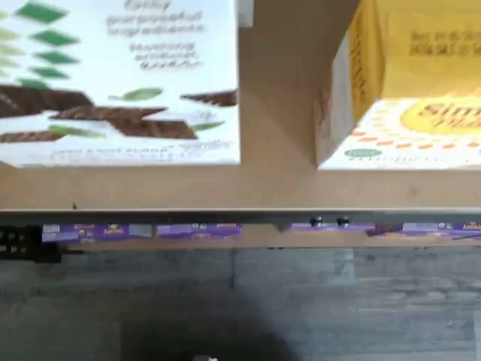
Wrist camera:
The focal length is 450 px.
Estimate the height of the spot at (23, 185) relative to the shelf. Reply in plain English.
Its height is 0.0 inches.

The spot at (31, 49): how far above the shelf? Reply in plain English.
It's 6.5 inches up.

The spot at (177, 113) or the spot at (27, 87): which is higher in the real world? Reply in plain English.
It's the spot at (27, 87).

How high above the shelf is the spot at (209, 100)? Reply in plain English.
Its height is 4.8 inches.

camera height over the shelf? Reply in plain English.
It's 11.4 inches up.

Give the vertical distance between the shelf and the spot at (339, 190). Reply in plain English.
It's 0.0 inches up.

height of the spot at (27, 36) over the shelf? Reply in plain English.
Its height is 6.8 inches.

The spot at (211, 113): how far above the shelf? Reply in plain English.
Its height is 4.2 inches.

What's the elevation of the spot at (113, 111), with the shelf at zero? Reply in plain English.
Its height is 4.5 inches.

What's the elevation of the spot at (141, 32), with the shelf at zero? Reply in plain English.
Its height is 6.8 inches.

